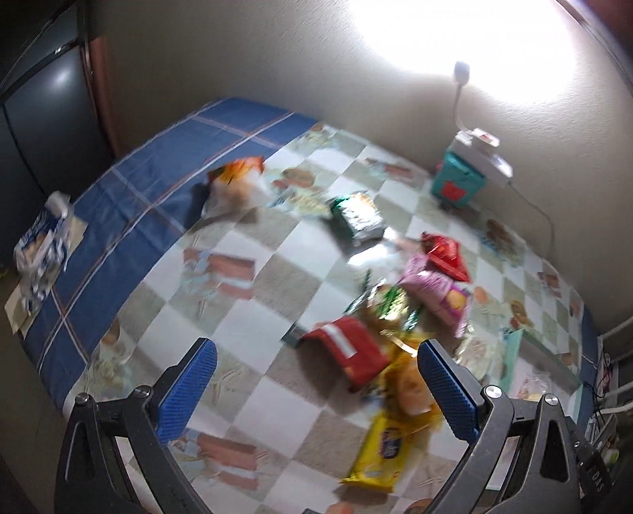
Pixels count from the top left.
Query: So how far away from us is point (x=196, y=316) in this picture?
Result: ~237 mm
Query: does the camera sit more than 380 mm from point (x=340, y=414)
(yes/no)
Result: No
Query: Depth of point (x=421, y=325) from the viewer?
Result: ~272 mm
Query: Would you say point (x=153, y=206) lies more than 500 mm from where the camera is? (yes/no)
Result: No
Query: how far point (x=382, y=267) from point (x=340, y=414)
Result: ~184 mm
